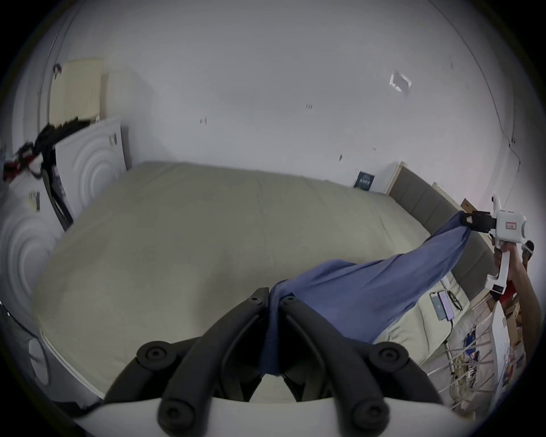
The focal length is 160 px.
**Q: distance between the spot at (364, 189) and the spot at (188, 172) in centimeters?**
~134.9 cm

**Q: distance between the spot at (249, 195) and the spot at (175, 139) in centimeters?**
~71.1 cm

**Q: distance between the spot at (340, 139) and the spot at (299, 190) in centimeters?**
~52.9 cm

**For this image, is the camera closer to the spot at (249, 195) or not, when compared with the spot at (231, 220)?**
no

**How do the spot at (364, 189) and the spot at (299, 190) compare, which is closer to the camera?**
The nearer one is the spot at (299, 190).

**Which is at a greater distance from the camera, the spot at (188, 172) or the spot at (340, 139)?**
Looks like the spot at (340, 139).

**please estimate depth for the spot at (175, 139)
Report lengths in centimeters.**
I'd say 88.0 cm.

